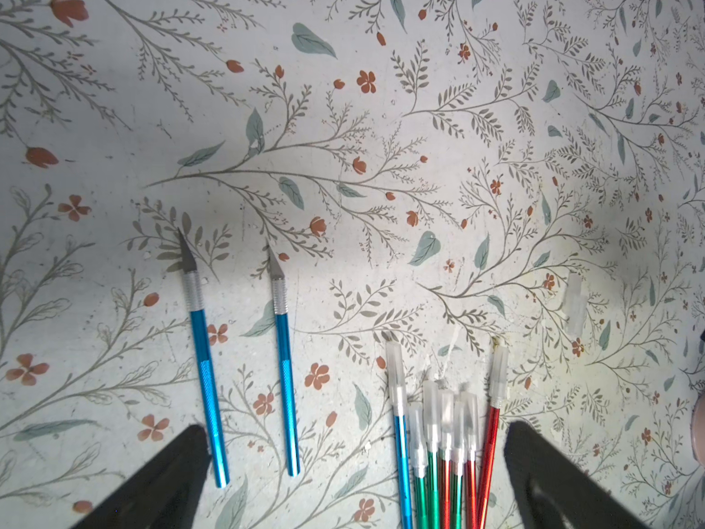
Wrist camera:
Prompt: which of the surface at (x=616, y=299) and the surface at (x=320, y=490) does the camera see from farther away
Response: surface at (x=616, y=299)

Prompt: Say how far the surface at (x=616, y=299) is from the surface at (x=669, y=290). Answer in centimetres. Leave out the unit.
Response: 11.9

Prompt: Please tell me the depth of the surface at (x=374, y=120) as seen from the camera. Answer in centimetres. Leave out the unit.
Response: 22.8

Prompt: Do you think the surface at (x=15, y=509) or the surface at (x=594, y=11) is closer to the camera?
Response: surface at (x=15, y=509)

